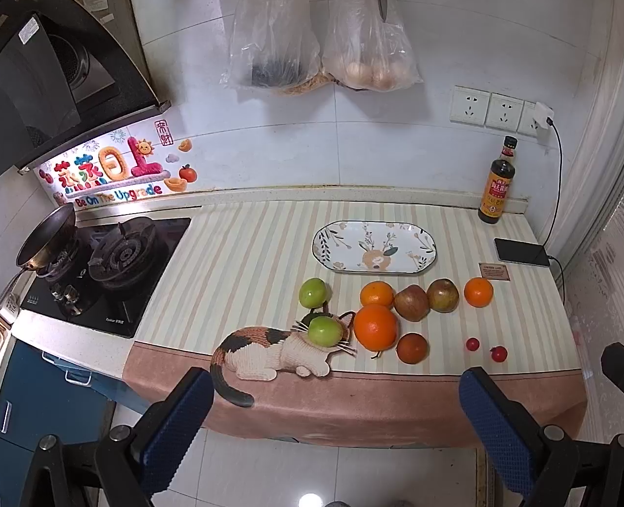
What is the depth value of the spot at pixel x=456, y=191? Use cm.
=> 74.6
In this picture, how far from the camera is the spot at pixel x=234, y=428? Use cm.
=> 55.8
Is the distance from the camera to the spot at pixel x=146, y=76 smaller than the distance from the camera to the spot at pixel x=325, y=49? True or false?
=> false
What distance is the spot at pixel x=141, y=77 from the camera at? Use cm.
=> 51.2
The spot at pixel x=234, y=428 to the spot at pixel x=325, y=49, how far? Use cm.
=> 79.8
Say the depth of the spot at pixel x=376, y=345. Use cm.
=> 48.9
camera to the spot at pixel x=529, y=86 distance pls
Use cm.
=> 47.4
